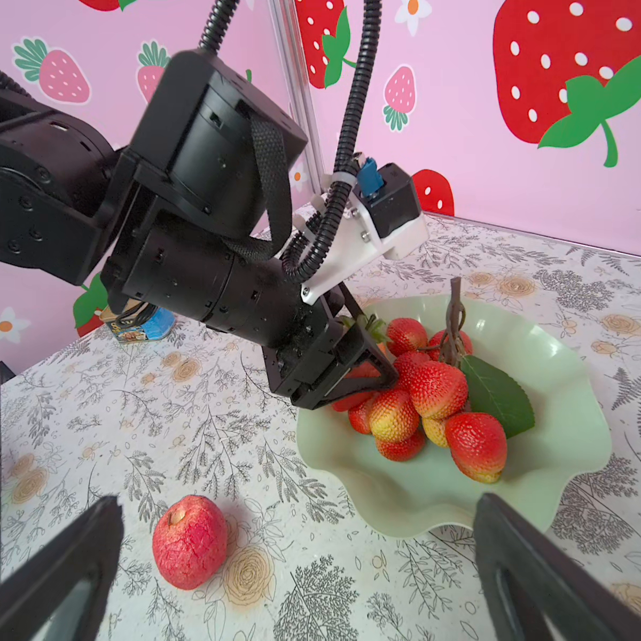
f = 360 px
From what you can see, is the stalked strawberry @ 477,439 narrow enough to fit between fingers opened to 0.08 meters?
Yes.
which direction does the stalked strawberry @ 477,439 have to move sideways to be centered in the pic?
left
